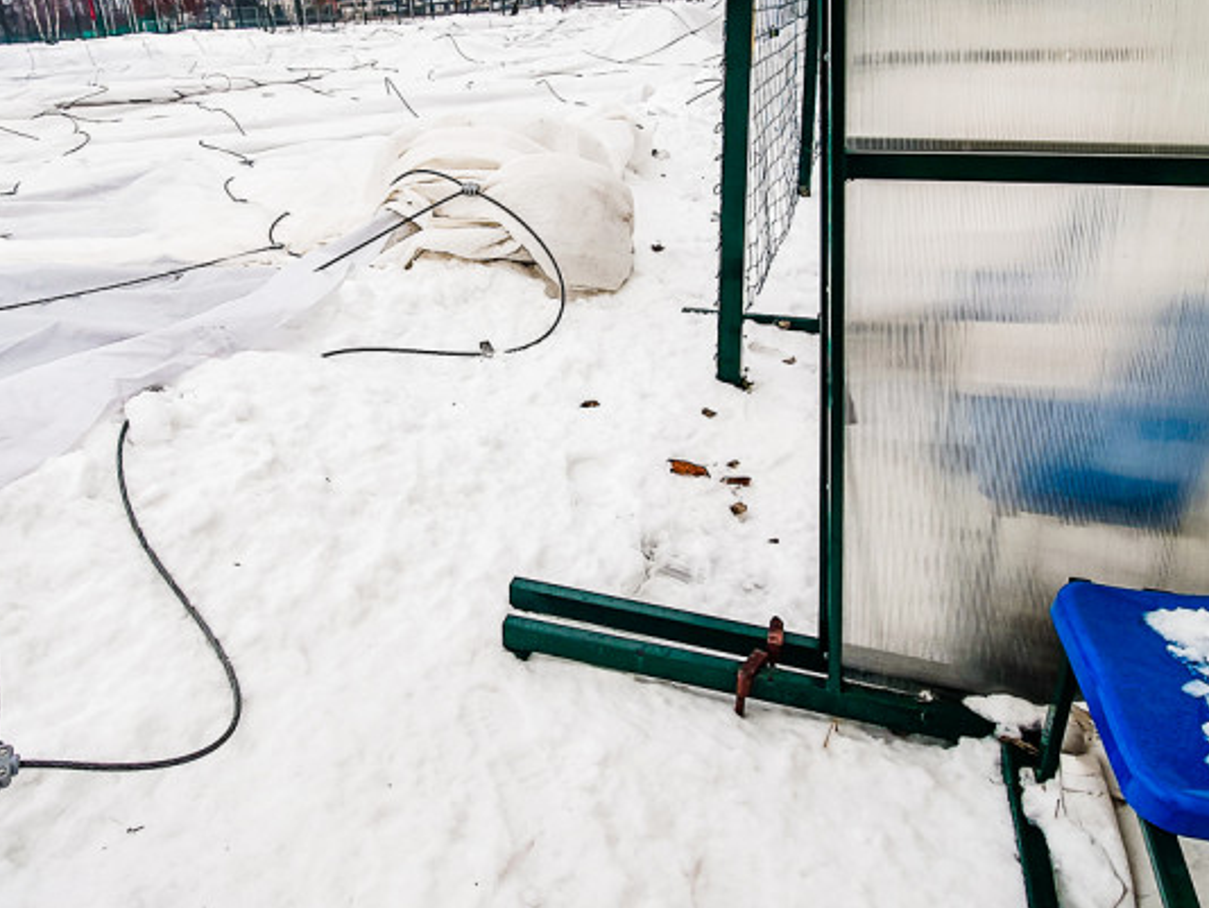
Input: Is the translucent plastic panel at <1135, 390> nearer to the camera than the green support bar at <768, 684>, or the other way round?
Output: The translucent plastic panel.
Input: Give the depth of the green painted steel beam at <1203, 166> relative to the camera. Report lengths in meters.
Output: 1.055 meters.
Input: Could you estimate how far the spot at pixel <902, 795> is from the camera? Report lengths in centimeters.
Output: 121.8 centimeters.
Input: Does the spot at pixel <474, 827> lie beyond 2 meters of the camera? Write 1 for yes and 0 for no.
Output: 0
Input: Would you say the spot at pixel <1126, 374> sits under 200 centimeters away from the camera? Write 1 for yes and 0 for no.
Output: 1
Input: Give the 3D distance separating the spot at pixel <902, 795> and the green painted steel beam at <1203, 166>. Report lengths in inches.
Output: 30.2 inches.
